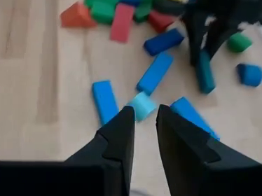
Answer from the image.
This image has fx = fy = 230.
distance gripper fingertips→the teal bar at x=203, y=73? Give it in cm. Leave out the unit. 26
